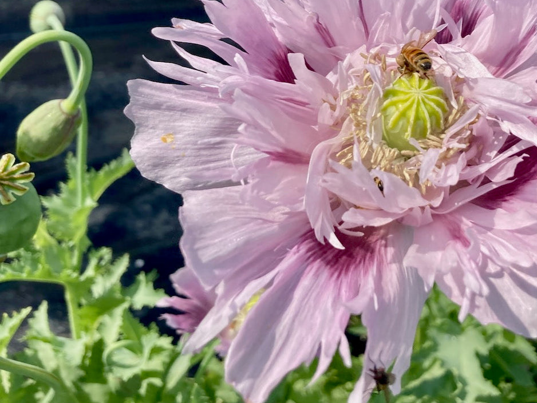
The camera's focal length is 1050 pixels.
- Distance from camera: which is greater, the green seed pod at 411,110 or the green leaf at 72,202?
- The green leaf
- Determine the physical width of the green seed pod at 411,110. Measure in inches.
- Approx. 0.7 in
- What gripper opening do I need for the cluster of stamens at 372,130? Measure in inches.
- Approx. 1.4 in
